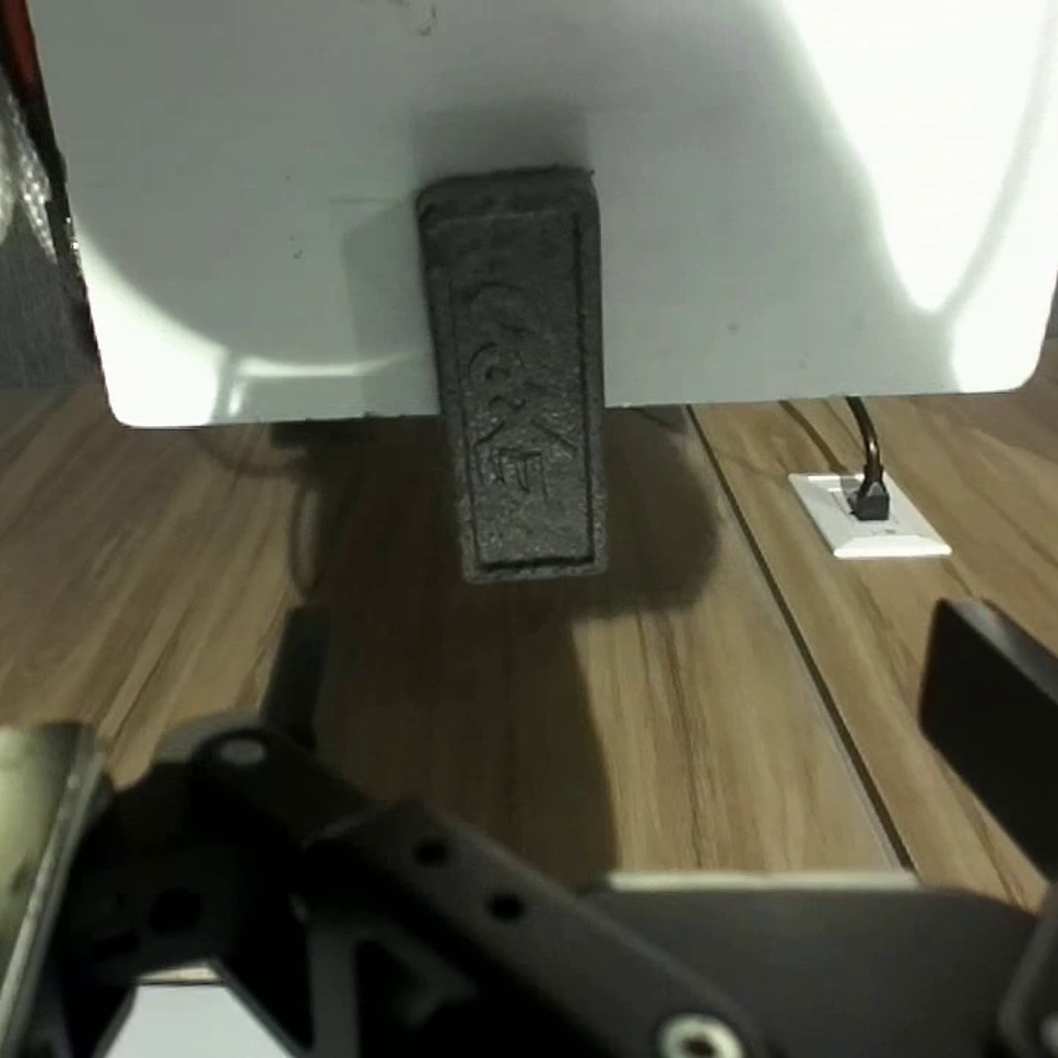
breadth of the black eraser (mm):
47
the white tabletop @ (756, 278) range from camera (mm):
323
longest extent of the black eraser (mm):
120
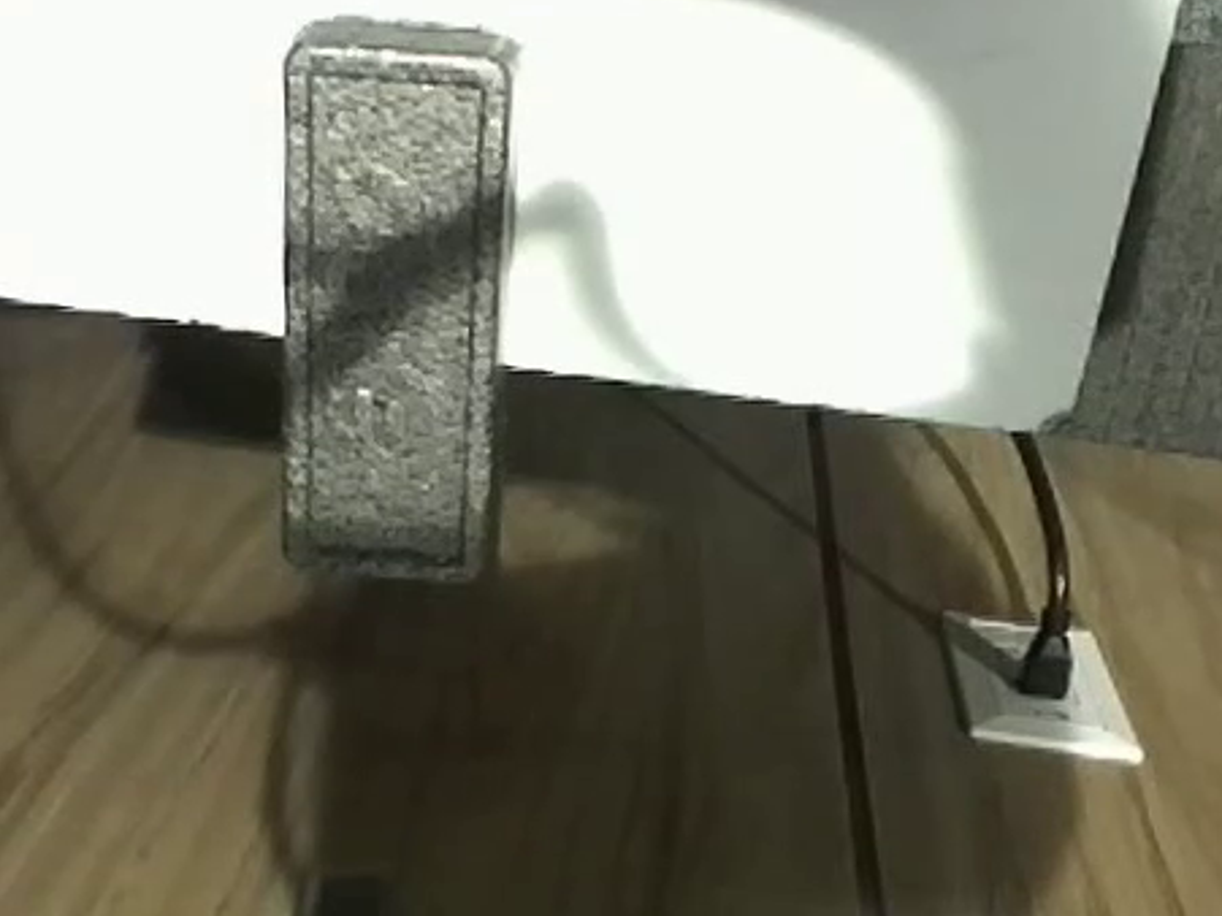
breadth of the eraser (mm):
47
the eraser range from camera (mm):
435
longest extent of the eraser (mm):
122
